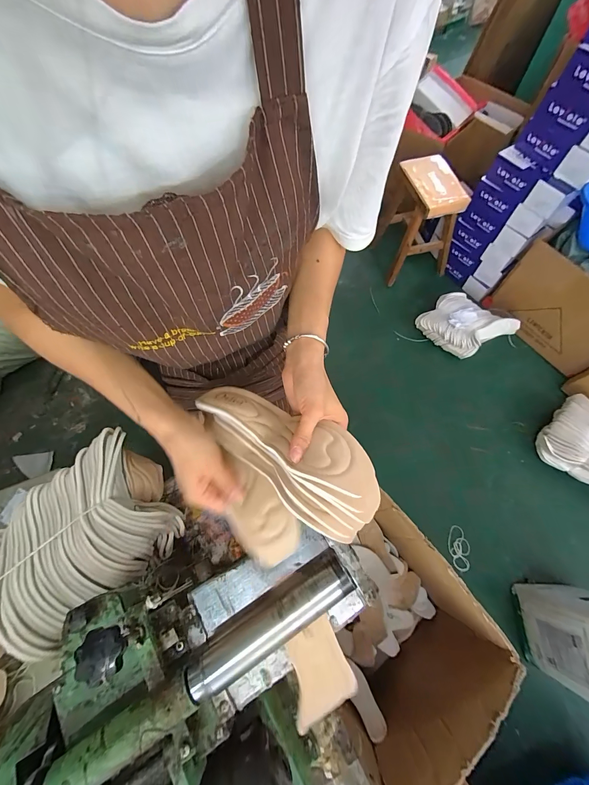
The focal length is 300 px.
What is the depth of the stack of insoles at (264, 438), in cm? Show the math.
Endpoints: (210, 390), (356, 536)
Actual size ≈ 22.8 cm
Apparent size = √((356 − 210)² + (536 − 390)²) = 206 px
Depth = focal length × actual size ÷ apparent size = 300 × 22.8 ÷ 206 = 33.2 cm
